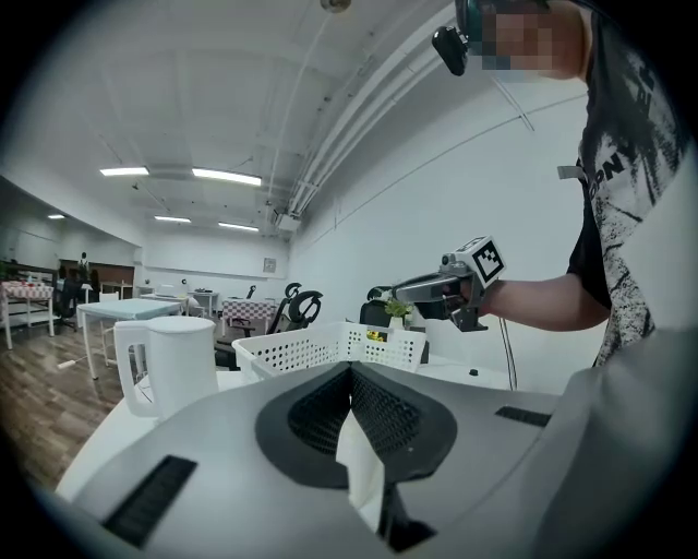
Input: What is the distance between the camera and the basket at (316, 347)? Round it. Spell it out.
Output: Forty-one centimetres
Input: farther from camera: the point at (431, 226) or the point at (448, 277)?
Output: The point at (431, 226)
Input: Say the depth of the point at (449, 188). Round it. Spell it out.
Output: Ninety-eight centimetres
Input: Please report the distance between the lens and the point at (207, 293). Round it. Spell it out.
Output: Four hundred forty-eight centimetres
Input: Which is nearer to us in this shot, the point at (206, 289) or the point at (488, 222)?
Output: The point at (488, 222)
